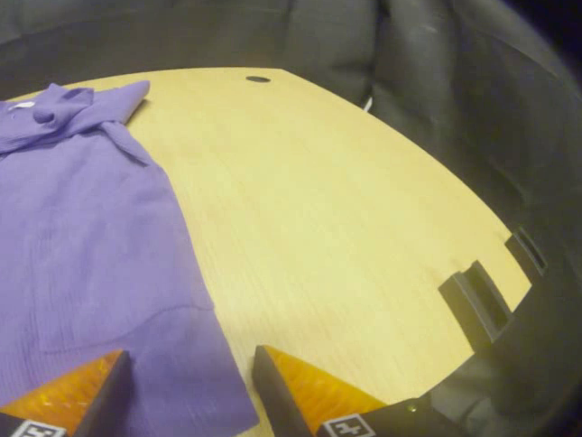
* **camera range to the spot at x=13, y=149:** 19.6 centimetres
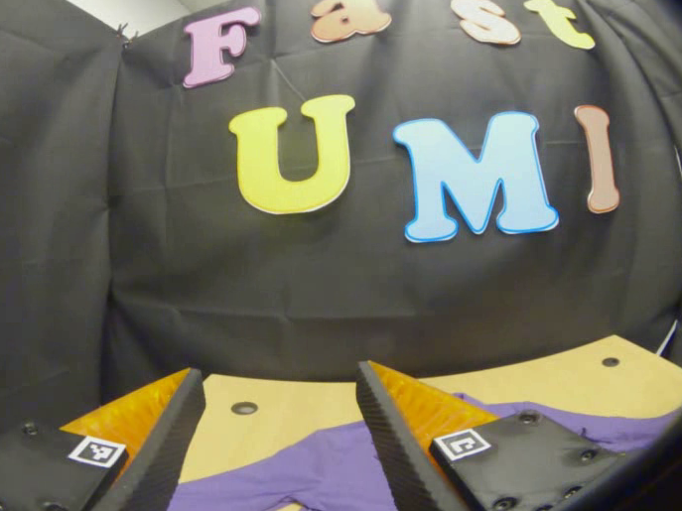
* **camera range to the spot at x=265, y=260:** 79.2 centimetres
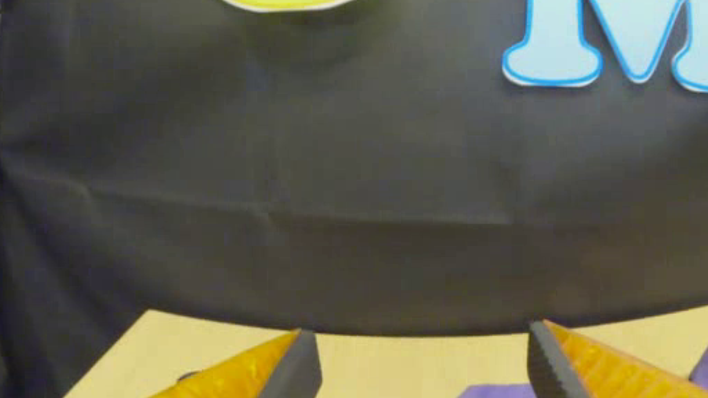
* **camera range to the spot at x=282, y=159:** 56.5 centimetres
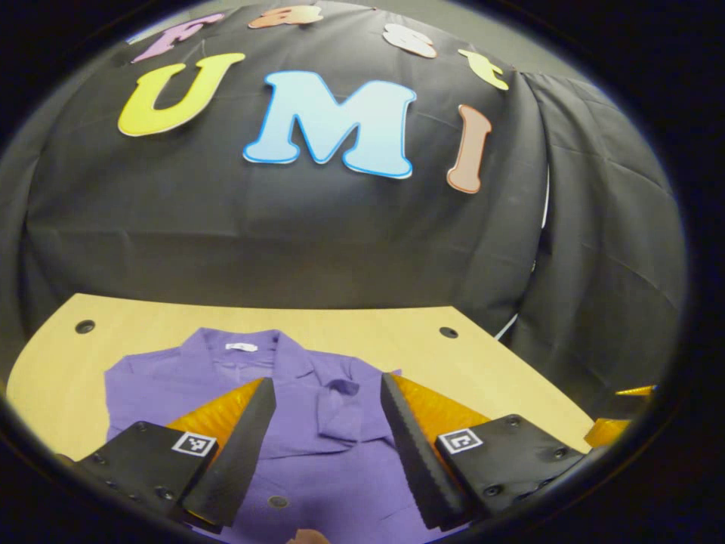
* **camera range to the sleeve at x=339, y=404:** 29.9 centimetres
